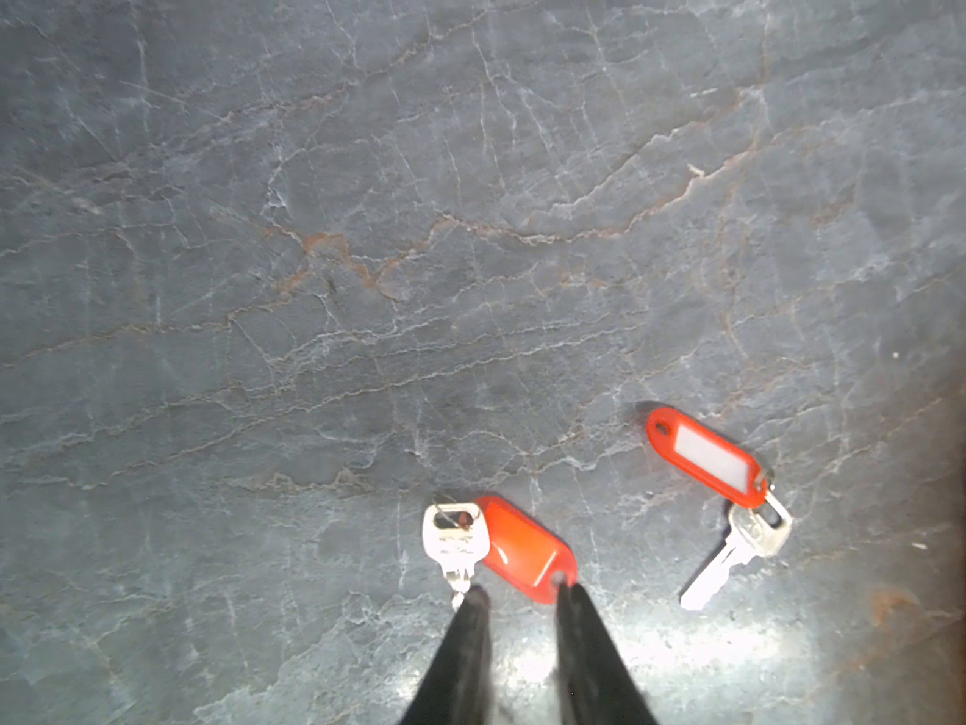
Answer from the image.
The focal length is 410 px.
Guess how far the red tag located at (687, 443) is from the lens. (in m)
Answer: 0.152m
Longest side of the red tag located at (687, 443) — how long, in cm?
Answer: 4.9cm
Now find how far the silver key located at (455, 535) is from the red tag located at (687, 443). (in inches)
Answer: 3.6in
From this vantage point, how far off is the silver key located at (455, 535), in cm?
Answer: 15.0cm
